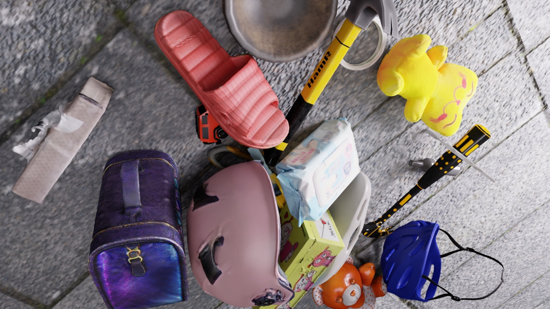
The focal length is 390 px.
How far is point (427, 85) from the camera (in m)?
0.639
